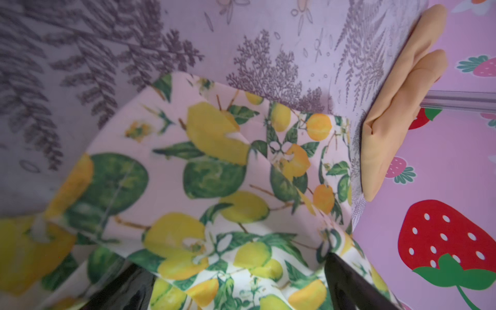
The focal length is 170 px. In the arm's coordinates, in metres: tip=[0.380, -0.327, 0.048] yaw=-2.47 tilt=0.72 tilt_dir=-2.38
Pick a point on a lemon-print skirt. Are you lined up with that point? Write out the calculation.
Lemon-print skirt: at (236, 243)
Going straight down, the gripper lands at: (207, 226)
Gap right in the image ≈ -0.006 m (measured parallel to the ground, though from here the point appears right of the landing spot)
Gap up in the image ≈ 0.021 m (measured parallel to the ground, though from here the point appears below the landing spot)
Image right, in the arm's axes = (cos(yaw), sin(yaw)) = (cos(-2.47), sin(-2.47)) = (-0.783, -0.622)
Image up, in the arm's axes = (-sin(yaw), cos(yaw)) = (0.622, -0.783)
Move = gap right × image right + gap up × image up = -0.006 × (-0.783, -0.622) + 0.021 × (0.622, -0.783) = (0.018, -0.013) m
New position = tip + move = (0.380, -0.327) + (0.018, -0.013) = (0.398, -0.340) m
Distance to move = √(0.018² + (-0.013)²) = 0.022 m
Lined up (within 0.02 m)? 0.022 ≥ 0.02, so no
